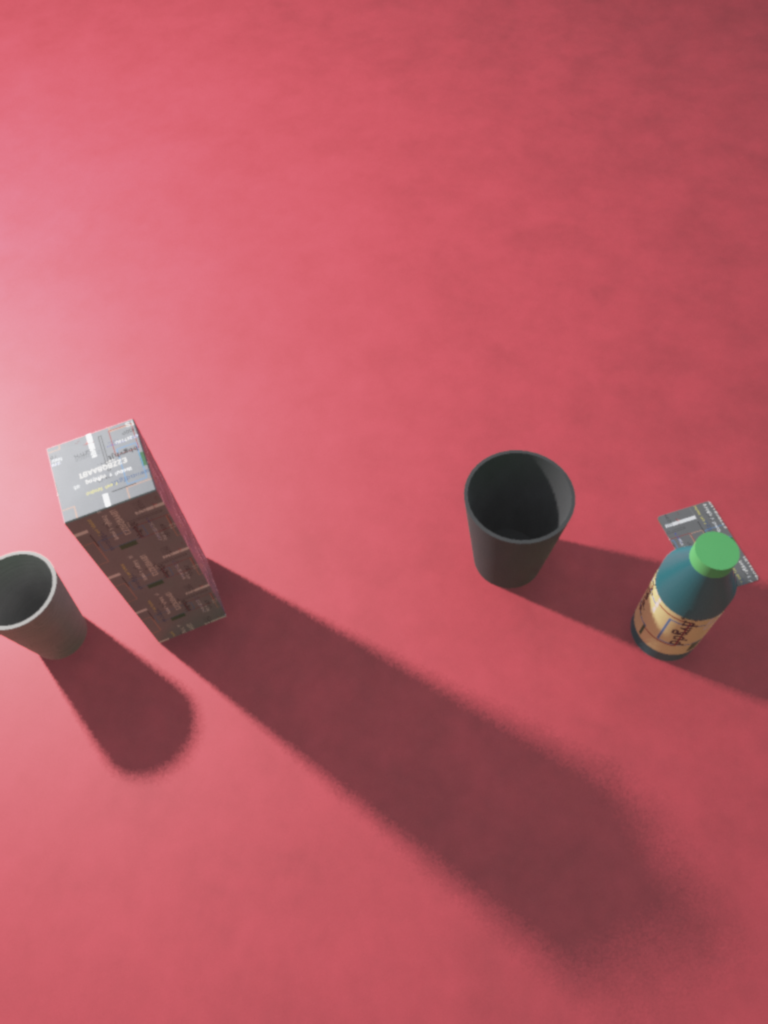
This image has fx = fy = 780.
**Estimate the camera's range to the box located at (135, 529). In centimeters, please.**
53.6 cm.

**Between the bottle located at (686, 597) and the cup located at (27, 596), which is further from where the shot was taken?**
The cup.

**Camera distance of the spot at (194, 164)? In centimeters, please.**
102.6 cm.

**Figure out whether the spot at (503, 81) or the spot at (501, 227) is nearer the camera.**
The spot at (501, 227).

